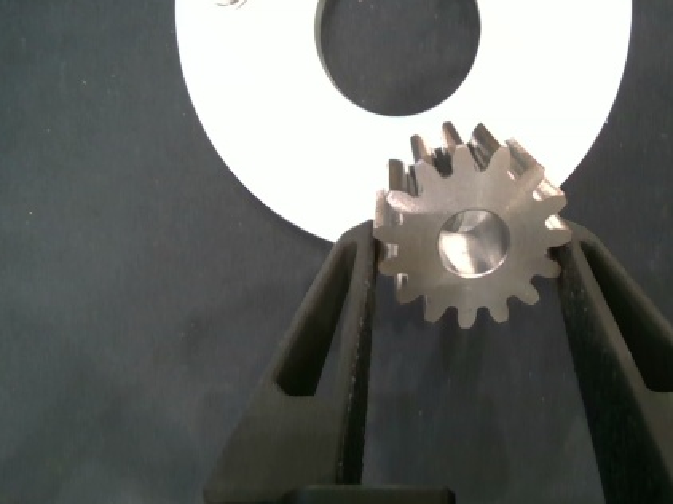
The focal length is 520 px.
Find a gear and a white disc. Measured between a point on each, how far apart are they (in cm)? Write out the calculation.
Gear: at (469, 225), depth ≈ 11.3 cm
White disc: at (306, 147), depth ≈ 16.3 cm
Difference in the image plane ≈ 5.4 cm
Depth difference = 16.3 − 11.3 = 5.0 cm
Total distance = √(difference in the image plane² + depth difference²) = √(5.4² + 5.0²) = 7.4 cm
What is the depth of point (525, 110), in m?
0.15
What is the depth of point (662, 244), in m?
0.17
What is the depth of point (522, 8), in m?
0.15
